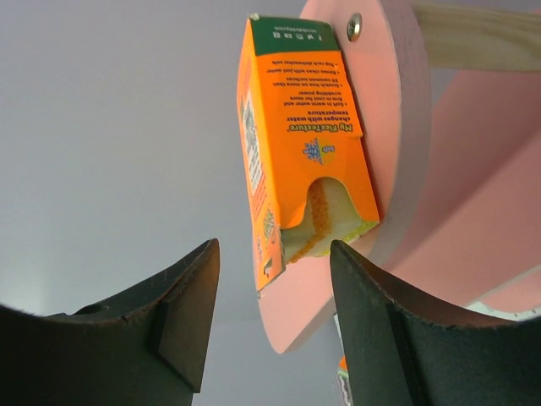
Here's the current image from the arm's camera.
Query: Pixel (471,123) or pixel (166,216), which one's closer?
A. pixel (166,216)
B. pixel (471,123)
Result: B.
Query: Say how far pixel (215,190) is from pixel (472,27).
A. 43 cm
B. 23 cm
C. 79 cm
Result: A.
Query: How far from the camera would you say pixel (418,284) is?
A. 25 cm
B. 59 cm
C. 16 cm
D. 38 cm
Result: D.
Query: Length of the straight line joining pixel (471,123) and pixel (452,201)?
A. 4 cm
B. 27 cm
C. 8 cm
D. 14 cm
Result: C.
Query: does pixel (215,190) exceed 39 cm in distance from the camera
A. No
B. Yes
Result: B.
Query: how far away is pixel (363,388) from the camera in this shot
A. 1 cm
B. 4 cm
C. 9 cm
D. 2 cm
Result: C.
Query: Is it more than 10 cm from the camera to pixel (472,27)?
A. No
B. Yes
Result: B.
